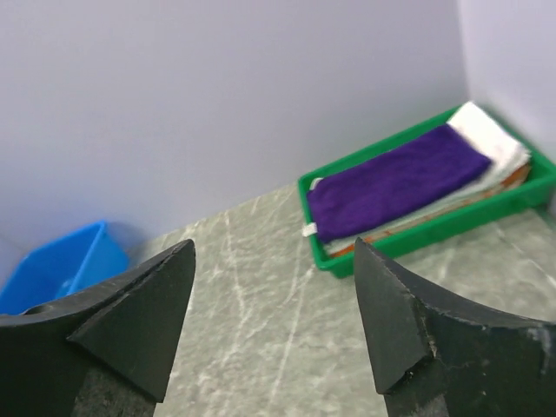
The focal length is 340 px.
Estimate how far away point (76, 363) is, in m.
0.067
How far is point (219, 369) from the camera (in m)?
0.566
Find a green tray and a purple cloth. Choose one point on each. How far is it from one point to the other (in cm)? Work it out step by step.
Green tray: at (535, 191), depth ≈ 48.1 cm
Purple cloth: at (352, 201), depth ≈ 60.5 cm
Gap in the image plane ≈ 23.9 cm
Depth gap = 60.5 - 48.1 = 12.4 cm
Straight-line distance = √(gap in the image plane² + depth gap²) = √(23.9² + 12.4²) = 26.9 cm
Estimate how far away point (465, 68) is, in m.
0.654
